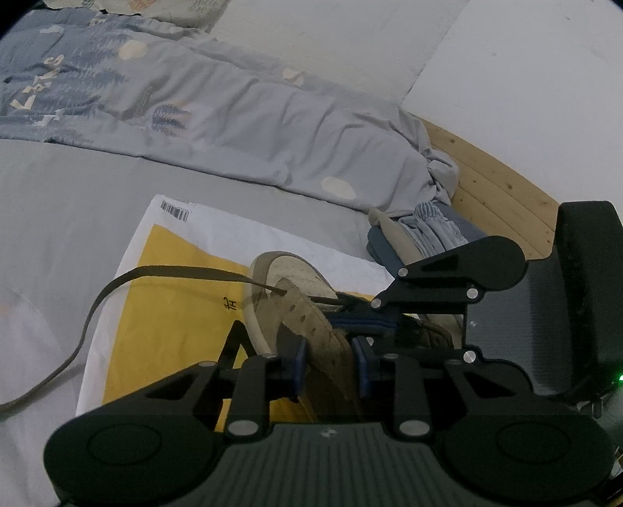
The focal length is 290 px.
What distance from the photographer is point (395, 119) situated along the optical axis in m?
1.104

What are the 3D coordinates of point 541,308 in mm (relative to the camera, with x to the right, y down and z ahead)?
(125, 21, 137)

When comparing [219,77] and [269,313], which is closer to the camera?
[269,313]

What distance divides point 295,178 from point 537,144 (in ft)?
3.318

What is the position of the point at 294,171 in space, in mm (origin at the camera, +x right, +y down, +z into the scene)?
(-83, -254, 696)

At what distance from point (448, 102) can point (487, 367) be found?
1490 mm

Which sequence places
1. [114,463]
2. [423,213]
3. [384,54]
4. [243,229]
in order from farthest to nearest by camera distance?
[384,54] > [423,213] > [243,229] > [114,463]

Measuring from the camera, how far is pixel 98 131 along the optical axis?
1.128 feet

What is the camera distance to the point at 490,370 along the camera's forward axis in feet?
0.444

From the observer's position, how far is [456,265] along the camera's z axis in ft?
0.603

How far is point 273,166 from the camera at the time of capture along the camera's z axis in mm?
615

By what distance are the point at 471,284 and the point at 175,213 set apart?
0.936ft

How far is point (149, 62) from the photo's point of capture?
18.23 inches

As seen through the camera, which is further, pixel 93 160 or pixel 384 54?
pixel 384 54

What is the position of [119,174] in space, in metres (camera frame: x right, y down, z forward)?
(-0.289, -0.136, 0.310)

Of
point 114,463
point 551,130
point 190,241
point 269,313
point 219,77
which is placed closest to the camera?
point 114,463

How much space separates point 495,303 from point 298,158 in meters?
0.681

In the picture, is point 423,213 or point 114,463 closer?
point 114,463

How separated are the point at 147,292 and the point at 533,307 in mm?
261

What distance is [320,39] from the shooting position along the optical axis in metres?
1.005

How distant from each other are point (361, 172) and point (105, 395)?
0.827 meters

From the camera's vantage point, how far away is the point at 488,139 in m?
1.050

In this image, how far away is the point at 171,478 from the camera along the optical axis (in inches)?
1.48
